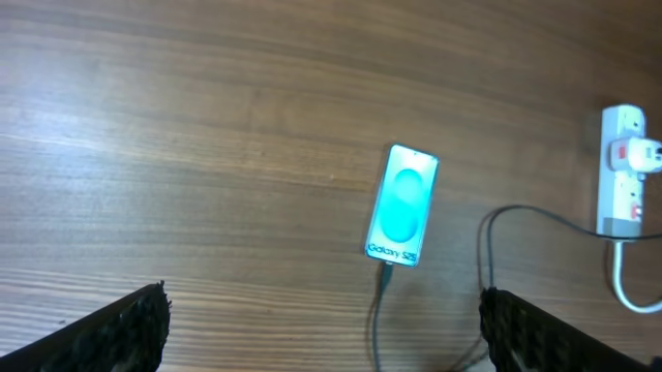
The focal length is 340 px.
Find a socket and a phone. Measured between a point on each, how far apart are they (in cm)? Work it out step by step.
Socket: pixel (624, 118), depth ≈ 50.5 cm
Phone: pixel (394, 242), depth ≈ 41.7 cm
Difference across the image ≈ 40.6 cm
Depth difference = 50.5 − 41.7 = 8.8 cm
Total distance = √(difference across the image² + depth difference²) = √(40.6² + 8.8²) = 41.5 cm
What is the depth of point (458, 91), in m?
0.46
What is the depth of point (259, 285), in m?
0.38
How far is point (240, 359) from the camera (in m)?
0.37
